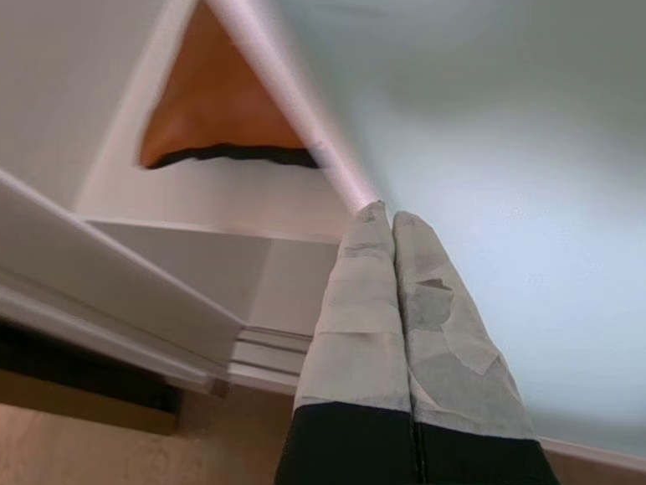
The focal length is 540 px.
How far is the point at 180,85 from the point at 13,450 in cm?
122.1

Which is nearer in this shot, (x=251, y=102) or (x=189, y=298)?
(x=251, y=102)

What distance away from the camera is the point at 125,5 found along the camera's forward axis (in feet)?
2.278

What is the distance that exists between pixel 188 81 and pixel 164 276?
14.92 inches

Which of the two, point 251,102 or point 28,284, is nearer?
point 251,102

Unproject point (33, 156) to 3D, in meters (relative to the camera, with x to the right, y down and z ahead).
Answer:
(-0.319, -0.095, 0.603)

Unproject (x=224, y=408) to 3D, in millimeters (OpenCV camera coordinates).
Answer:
(-200, 340, 1099)

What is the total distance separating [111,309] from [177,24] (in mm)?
395

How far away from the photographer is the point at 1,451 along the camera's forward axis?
4.428ft

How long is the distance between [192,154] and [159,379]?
676 mm

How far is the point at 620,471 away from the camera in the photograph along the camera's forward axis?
78.7 centimetres

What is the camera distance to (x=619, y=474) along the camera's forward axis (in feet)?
2.585

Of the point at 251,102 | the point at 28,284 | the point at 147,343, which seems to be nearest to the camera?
the point at 251,102

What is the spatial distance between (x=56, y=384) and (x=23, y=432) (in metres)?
0.662

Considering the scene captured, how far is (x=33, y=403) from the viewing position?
79.6cm

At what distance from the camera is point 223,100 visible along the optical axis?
494 millimetres

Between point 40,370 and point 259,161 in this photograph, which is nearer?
point 259,161

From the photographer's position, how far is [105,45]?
2.212 ft

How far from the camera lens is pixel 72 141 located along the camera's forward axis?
0.646 m

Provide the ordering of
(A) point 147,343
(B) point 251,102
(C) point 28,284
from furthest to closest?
(A) point 147,343 > (C) point 28,284 > (B) point 251,102

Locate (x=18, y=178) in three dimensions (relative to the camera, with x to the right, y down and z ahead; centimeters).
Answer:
(-32.9, -6.9, 59.1)

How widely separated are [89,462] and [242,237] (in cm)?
67.2

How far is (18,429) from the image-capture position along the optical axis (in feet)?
4.452
